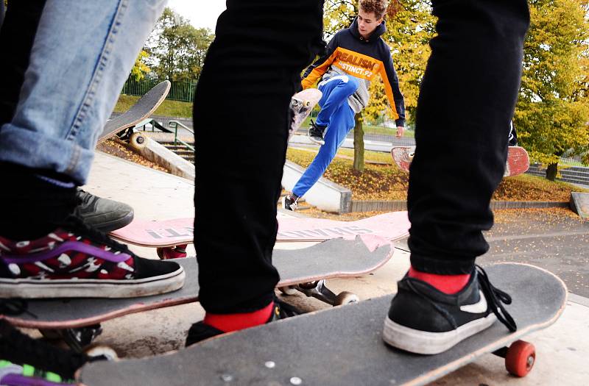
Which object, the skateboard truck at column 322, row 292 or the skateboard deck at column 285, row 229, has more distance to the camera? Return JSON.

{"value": "skateboard deck"}

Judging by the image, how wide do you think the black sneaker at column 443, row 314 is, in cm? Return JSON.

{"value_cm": 10.2}

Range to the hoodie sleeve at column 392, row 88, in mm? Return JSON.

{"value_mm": 4158}

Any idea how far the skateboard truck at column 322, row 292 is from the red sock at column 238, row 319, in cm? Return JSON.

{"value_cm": 52.9}

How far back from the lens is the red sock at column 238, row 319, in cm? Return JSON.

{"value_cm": 102.0}

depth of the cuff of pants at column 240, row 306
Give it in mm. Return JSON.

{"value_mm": 1011}

